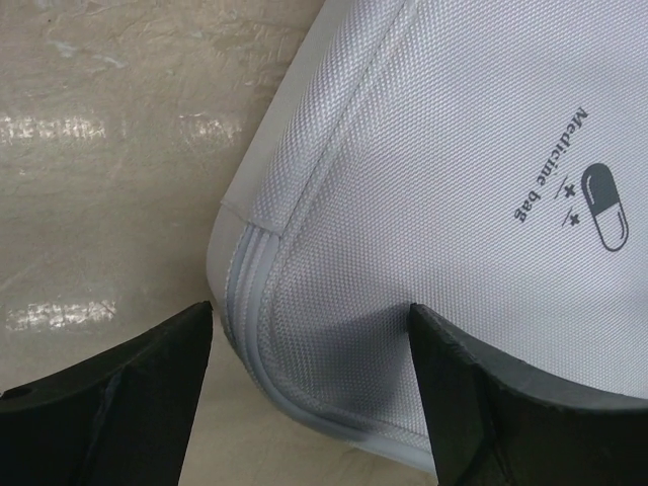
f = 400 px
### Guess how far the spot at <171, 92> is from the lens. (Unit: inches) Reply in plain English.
From where the picture was taken, the spot at <171, 92> is about 7.0in away.

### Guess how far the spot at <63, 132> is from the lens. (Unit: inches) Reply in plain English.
From where the picture was taken, the spot at <63, 132> is about 6.5in away.

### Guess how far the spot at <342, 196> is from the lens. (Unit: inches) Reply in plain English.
From where the picture was taken, the spot at <342, 196> is about 5.2in away.

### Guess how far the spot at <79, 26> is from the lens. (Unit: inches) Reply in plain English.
From where the picture was taken, the spot at <79, 26> is about 6.4in away.

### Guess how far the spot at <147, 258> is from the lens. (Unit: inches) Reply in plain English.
From where the picture was taken, the spot at <147, 258> is about 7.3in away.

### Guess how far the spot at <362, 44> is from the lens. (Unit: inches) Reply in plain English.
From where the picture was taken, the spot at <362, 44> is about 4.9in away.

